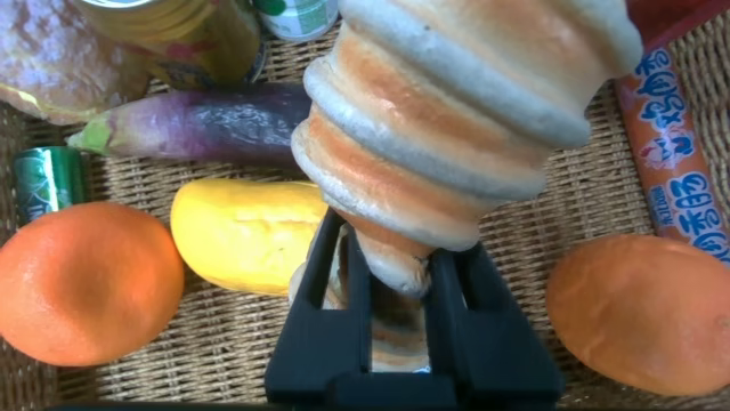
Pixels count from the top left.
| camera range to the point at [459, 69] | 0.068 m |
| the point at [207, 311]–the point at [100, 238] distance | 0.073 m |
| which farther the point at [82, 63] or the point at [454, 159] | the point at [82, 63] |
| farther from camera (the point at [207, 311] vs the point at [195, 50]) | the point at [207, 311] |
